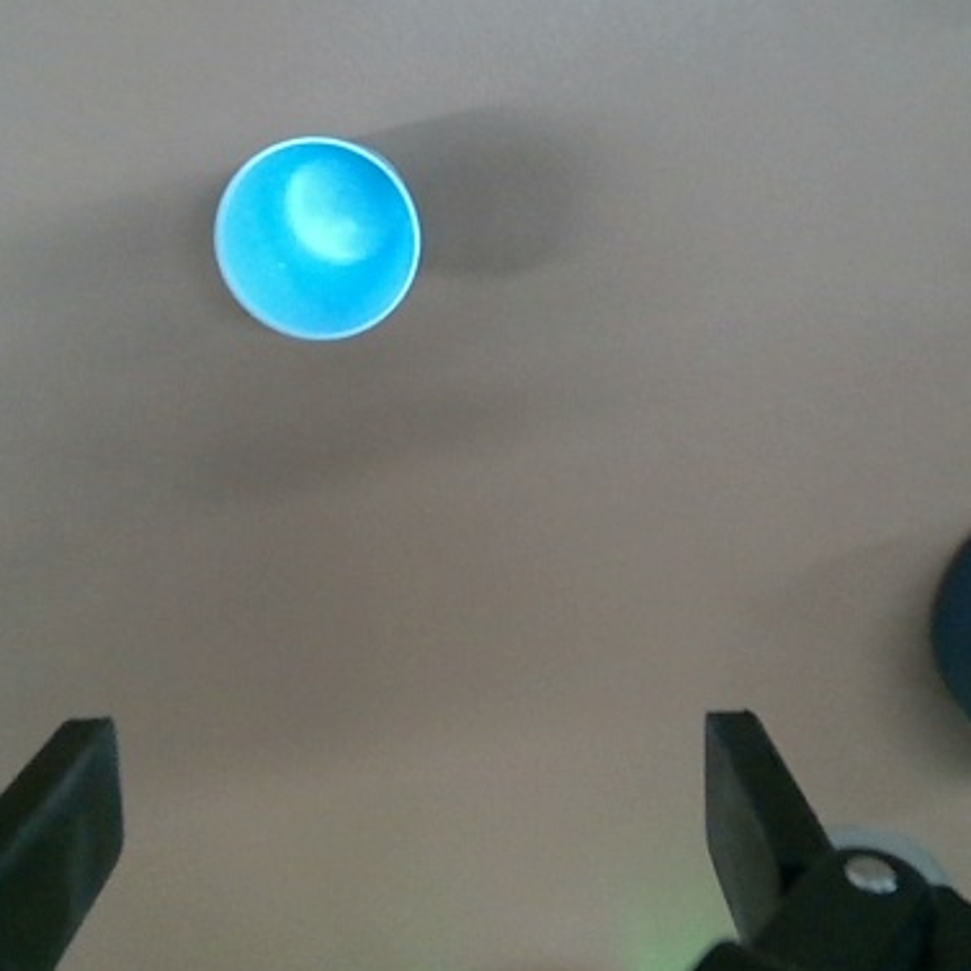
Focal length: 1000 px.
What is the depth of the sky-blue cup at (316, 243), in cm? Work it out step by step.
Actual span ≈ 8.2 cm
Edge pixels: (316, 137), (316, 338)
Apparent span = 338 − 137 = 201 px
Depth = focal length × actual span / apparent span = 1000 × 8.2 / 201 = 40.8 cm
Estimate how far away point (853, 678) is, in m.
0.529
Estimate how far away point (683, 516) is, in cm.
49.6
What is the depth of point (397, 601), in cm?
51.2
